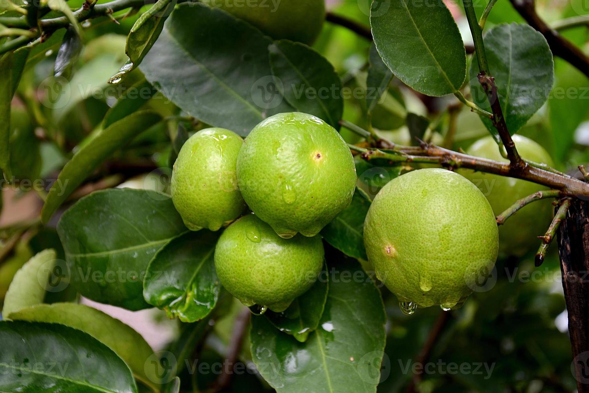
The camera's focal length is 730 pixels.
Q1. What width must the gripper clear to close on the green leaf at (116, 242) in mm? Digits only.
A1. 43

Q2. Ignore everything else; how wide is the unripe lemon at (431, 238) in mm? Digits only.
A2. 52

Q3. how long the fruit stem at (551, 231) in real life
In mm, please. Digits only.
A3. 27

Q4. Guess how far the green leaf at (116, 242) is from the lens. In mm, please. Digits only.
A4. 325

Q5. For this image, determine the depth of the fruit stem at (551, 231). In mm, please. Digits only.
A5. 266

